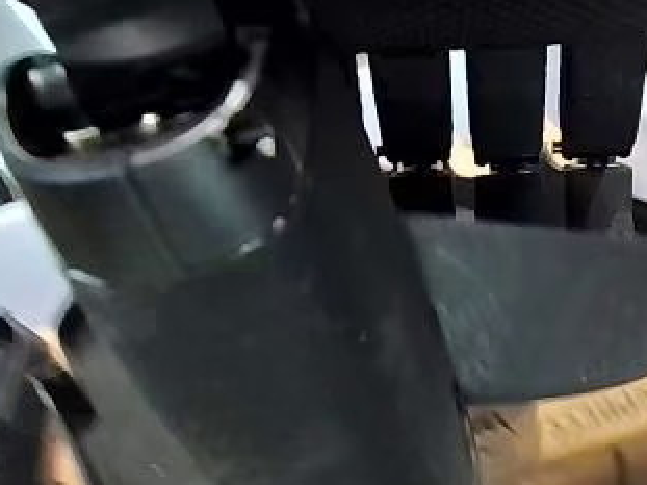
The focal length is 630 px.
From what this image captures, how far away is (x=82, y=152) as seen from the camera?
2.39 inches

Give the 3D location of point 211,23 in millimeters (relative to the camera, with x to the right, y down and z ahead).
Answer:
(-9, -18, 58)

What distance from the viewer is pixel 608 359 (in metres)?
0.087

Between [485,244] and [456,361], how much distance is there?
0.056 ft

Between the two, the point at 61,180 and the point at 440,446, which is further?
the point at 440,446

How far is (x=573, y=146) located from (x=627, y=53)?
23mm

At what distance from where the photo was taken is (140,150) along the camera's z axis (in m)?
0.058

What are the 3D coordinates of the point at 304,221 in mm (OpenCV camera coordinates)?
(-2, -2, 65)

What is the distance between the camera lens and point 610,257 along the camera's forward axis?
83 millimetres

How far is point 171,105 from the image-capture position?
6.1 centimetres

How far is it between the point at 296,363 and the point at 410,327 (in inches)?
0.58

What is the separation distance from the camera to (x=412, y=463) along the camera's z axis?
8.1cm

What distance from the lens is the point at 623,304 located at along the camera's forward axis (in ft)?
0.278

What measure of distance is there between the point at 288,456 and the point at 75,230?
36 mm

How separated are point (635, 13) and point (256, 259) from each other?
1.69 inches

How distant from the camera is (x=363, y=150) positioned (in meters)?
0.070

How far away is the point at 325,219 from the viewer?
0.066 m

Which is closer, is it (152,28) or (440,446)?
(152,28)

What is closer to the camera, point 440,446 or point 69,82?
point 69,82

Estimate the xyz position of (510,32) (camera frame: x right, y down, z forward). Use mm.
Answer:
(19, -21, 62)
